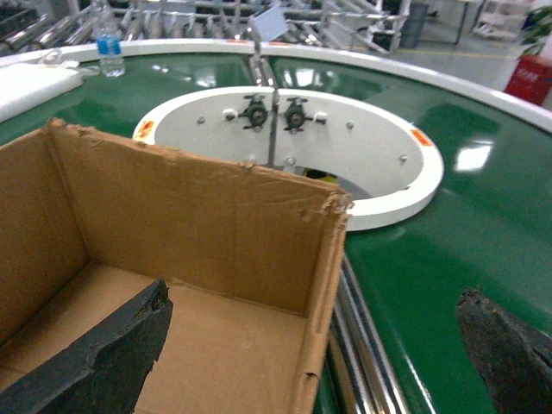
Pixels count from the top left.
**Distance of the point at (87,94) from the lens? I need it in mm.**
About 908mm.

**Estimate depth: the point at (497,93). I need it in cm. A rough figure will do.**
About 115cm.

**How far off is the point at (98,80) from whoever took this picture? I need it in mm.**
About 983mm.

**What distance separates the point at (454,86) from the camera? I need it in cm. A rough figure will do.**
About 121cm.

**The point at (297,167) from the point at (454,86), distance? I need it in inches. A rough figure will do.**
About 26in.

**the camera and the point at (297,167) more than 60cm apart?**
Yes.

